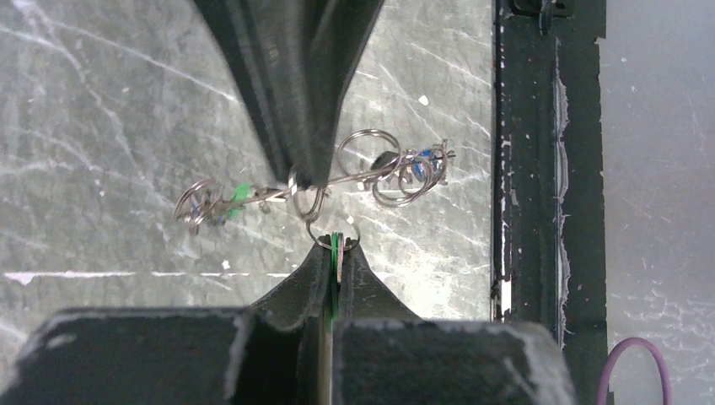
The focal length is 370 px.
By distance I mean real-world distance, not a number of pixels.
1. Determine the distance from the point at x=28, y=66 to the point at x=627, y=51.
~0.591 m
2. farther from camera: the point at x=100, y=256 or the point at x=615, y=256?
The point at x=615, y=256
3. Where along the depth axis is the point at x=541, y=256, counting from the camera?
~0.373 m
4. The point at x=28, y=66 — depth?
~0.309 m
5. Is the point at x=240, y=149 further away from the camera than the point at x=627, y=51? Answer yes or no.
No
6. Distance from the point at x=240, y=149 to the point at x=615, y=256?
~0.399 m
